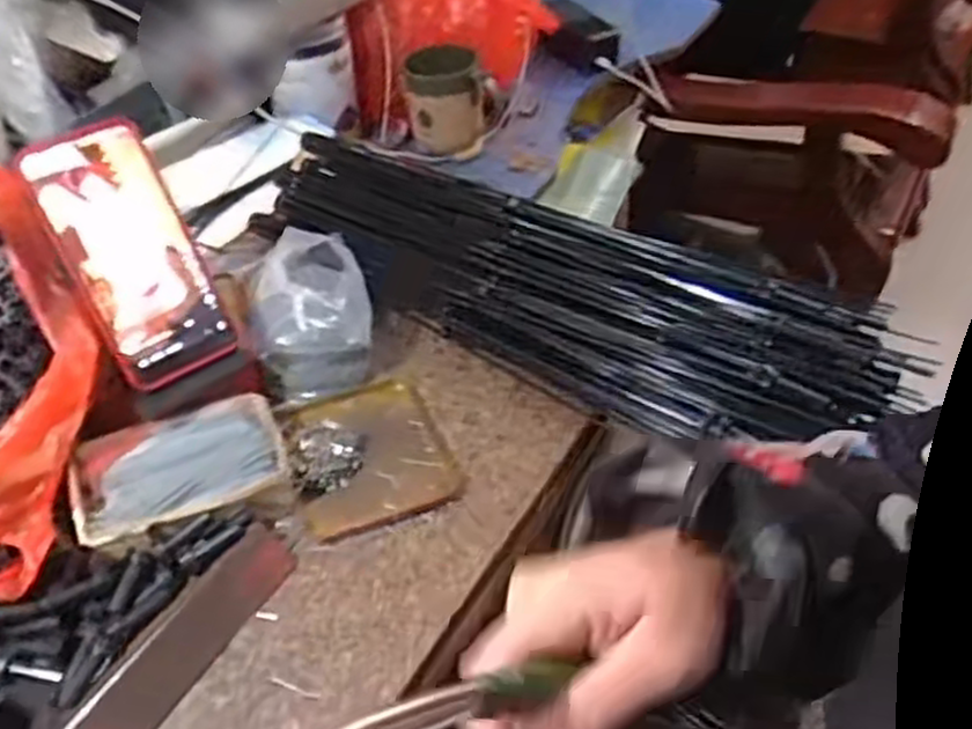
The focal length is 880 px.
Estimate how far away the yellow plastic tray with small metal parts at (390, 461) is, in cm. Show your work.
Opposite edges: (299, 516), (462, 470)
Actual size across the view ≈ 11.5 cm
Apparent size = √((462 − 299)² + (516 − 470)²) = 169 px
Depth = focal length × actual size ÷ apparent size = 880 × 11.5 ÷ 169 = 59.9 cm
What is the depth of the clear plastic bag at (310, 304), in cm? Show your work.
Opposite edges: (296, 227), (296, 400)
Actual size across the view ≈ 13.0 cm
Apparent size = 400 − 227 = 173 px
Depth = focal length × actual size ÷ apparent size = 880 × 13.0 ÷ 173 = 66.1 cm
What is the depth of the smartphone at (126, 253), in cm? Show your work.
Opposite edges: (68, 132), (189, 374)
Actual size across the view ≈ 17.4 cm
Apparent size = √((189 − 68)² + (374 − 132)²) = 271 px
Depth = focal length × actual size ÷ apparent size = 880 × 17.4 ÷ 271 = 56.5 cm
